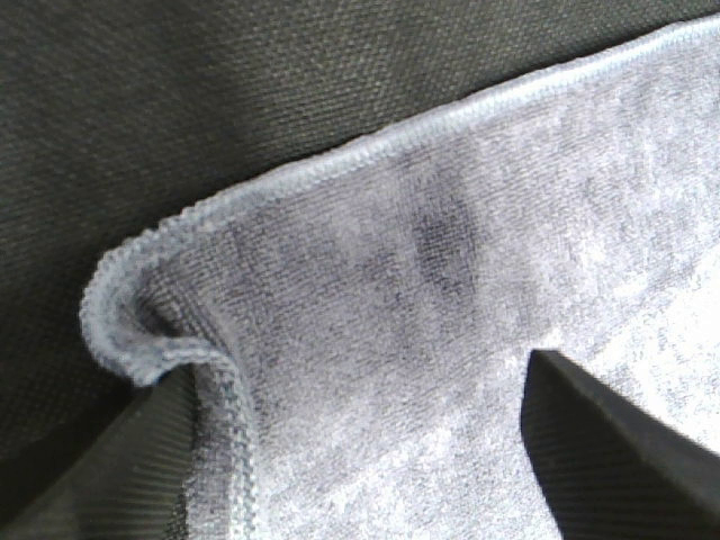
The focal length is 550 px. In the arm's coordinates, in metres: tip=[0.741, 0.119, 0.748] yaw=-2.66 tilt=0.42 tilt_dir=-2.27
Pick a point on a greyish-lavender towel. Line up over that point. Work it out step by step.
Greyish-lavender towel: pixel (358, 298)
Spot straight below the gripper: (338, 370)
Error right in the image ~ 0.005 m
Error up in the image ~ 0.016 m
Image right, in the arm's axes = (cos(yaw), sin(yaw)) = (cos(-2.66), sin(-2.66)) = (-0.886, -0.463)
Image up, in the arm's axes = (-sin(yaw), cos(yaw)) = (0.463, -0.886)
Move = error right * image right + error up * image up = 0.005 * (-0.886, -0.463) + 0.016 * (0.463, -0.886) = (0.003, -0.016) m
New position = tip + move = (0.741, 0.119) + (0.003, -0.016) = (0.744, 0.103) m
Length of the move = sqrt(0.003**2 + (-0.016)**2) = 0.016 m
Lined up to begin with (within 0.02 m)? 0.016 < 0.02, so yes
